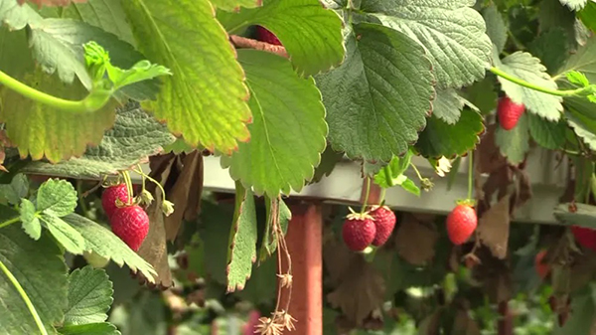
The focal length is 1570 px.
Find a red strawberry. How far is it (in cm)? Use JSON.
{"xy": [130, 225], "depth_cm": 111.1}
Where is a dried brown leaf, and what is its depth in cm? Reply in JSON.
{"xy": [157, 245], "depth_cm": 122.7}
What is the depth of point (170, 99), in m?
0.88
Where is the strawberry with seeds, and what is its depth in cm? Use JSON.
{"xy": [382, 224], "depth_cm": 155.1}
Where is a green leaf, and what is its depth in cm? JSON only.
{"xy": [113, 147], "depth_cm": 102.2}
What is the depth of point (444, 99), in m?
1.30
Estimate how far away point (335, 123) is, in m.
1.13
